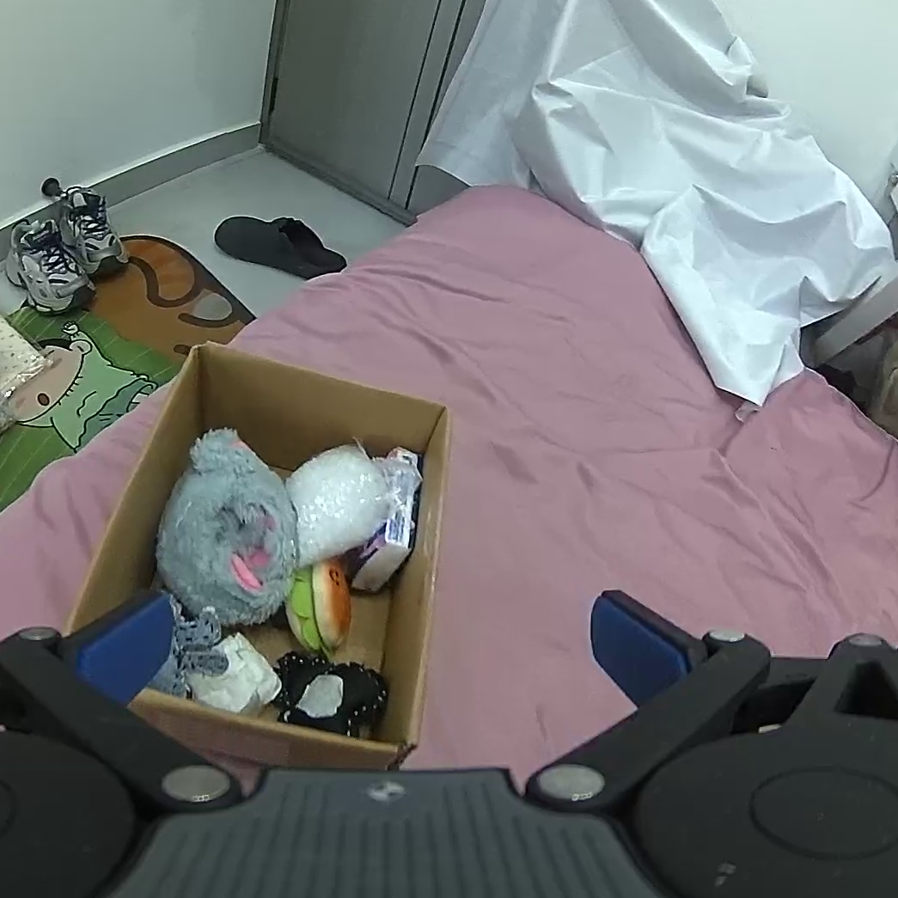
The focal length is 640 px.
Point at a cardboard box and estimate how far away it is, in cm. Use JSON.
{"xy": [289, 415], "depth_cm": 38.8}
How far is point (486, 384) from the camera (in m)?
0.504
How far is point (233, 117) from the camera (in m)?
1.513
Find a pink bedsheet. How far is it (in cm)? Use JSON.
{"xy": [599, 465], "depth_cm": 48.0}
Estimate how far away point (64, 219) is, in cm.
113.6
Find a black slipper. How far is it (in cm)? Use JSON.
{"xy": [284, 244], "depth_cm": 125.6}
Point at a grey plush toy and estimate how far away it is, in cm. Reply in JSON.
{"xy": [227, 535], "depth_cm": 33.0}
